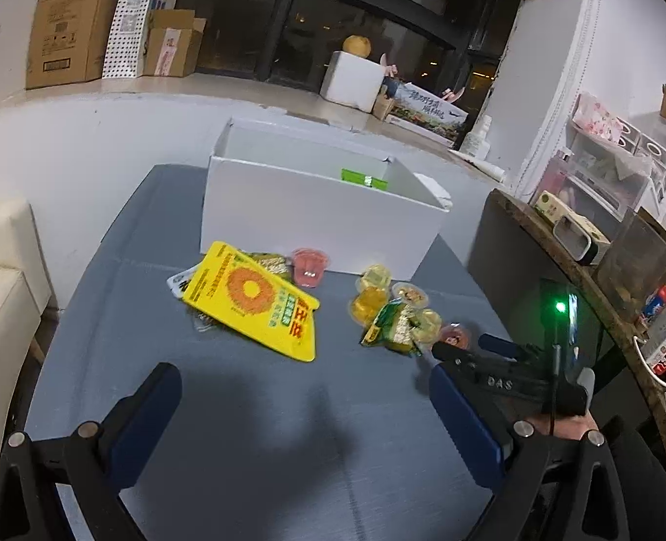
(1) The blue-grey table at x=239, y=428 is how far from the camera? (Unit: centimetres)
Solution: 19.4 centimetres.
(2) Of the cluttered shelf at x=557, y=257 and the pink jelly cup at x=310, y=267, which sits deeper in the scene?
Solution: The cluttered shelf.
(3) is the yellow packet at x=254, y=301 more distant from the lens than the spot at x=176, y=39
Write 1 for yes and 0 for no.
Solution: 0
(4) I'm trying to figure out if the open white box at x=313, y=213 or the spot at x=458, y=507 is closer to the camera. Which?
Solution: The spot at x=458, y=507.
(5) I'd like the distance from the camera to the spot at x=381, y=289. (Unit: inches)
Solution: 13.3 inches.
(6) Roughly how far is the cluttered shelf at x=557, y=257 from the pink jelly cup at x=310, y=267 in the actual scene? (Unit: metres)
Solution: 0.601 metres.
